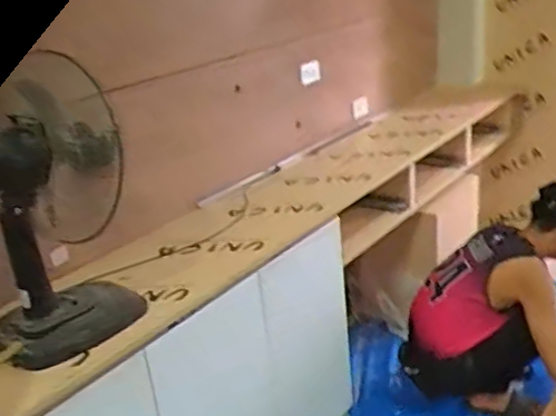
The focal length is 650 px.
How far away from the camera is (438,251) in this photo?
2.90 m

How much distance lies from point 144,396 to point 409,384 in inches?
58.00

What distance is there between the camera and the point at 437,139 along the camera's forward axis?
8.919ft

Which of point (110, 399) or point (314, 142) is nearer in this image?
point (110, 399)

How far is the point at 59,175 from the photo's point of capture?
1365 millimetres

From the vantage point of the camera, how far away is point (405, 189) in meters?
2.59

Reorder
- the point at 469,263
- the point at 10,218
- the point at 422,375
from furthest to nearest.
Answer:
the point at 422,375, the point at 469,263, the point at 10,218

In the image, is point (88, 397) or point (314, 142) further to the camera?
point (314, 142)

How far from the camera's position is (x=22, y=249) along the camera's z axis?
1365 mm

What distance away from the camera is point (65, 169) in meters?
1.37

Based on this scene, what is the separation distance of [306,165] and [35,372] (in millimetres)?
1583

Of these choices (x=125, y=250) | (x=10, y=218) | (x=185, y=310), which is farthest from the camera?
(x=125, y=250)

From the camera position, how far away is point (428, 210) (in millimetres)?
2779

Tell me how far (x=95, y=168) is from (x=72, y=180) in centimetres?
5.2

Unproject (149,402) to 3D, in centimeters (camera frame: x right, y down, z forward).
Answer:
(-28.2, 42.8, 143.8)

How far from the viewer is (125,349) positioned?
1413mm

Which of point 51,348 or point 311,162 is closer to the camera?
point 51,348

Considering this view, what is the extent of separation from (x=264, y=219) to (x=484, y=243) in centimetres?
77.9

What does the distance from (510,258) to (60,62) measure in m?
1.56

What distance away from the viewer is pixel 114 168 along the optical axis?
1.39 meters

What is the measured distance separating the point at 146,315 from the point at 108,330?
0.11 m

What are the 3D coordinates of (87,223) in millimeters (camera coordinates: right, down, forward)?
(-421, 33, 1448)

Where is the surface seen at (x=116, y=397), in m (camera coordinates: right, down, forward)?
(-0.353, 0.415, 1.430)
